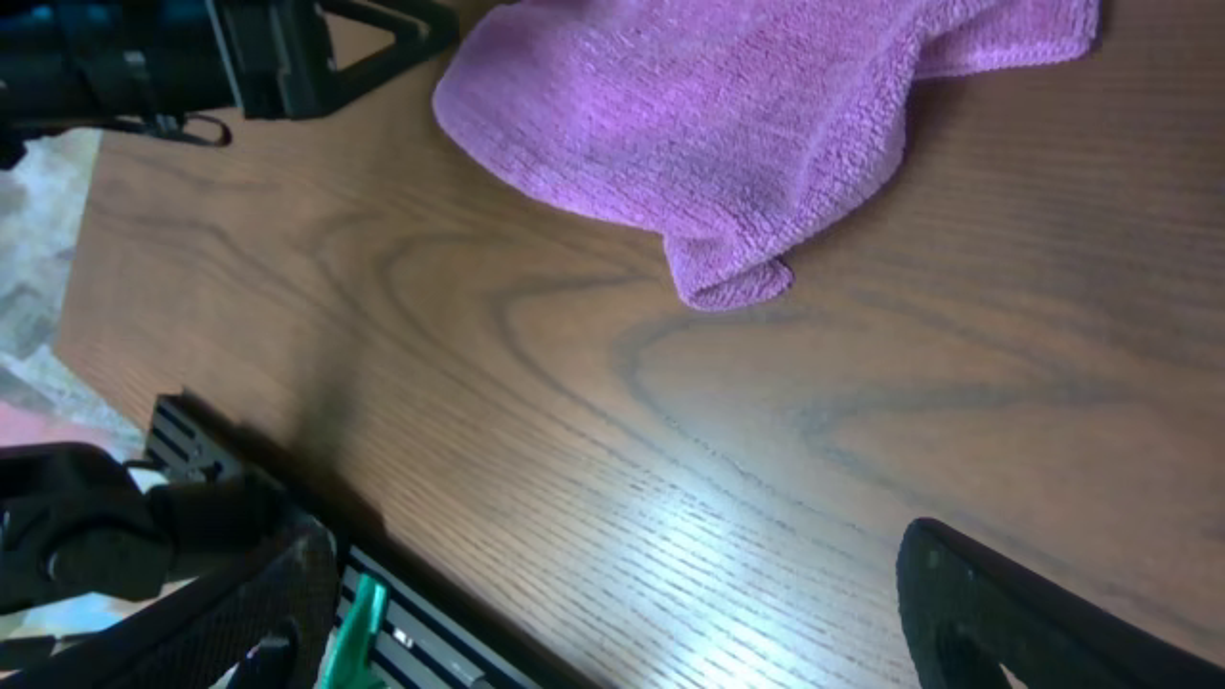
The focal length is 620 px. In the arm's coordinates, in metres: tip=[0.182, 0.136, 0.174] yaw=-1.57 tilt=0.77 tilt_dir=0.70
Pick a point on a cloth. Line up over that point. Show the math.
Cloth: at (691, 117)
Spot straight below the gripper: (855, 481)
Error right in the picture: about -0.066 m
Error up in the picture: about 0.171 m
Picture right, in the arm's axes = (cos(yaw), sin(yaw)) = (cos(-1.57), sin(-1.57)) = (0.001, -1.000)
Picture up, in the arm's axes = (-sin(yaw), cos(yaw)) = (1.000, 0.001)
Move = error right * picture right + error up * picture up = -0.066 * (0.001, -1.000) + 0.171 * (1.000, 0.001) = (0.171, 0.066) m
New position = tip + move = (0.182, 0.136) + (0.171, 0.066) = (0.353, 0.202) m
Distance to move = sqrt(0.171^2 + 0.066^2) = 0.183 m
Lined up before the move (within 0.02 m)? 0.183 >= 0.02, so no
